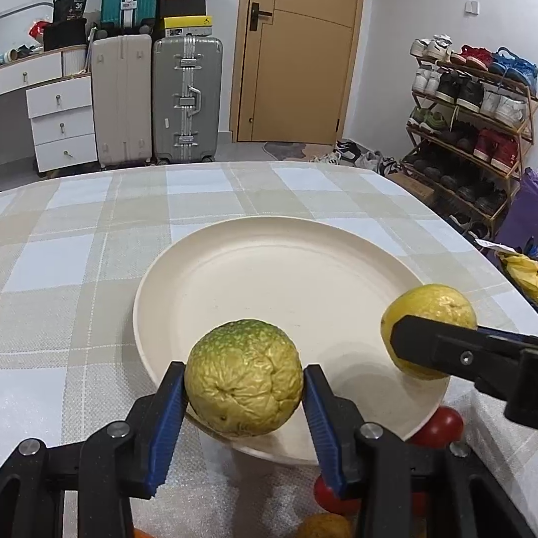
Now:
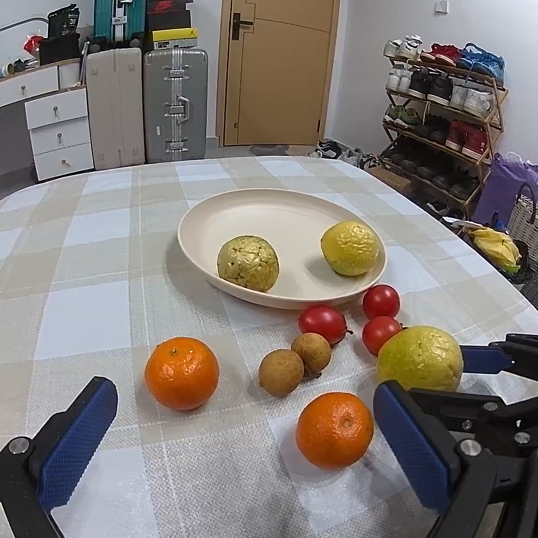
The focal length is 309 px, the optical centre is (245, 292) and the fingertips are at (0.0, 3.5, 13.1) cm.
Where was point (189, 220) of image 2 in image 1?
[163, 267]
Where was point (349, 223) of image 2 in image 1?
[430, 296]
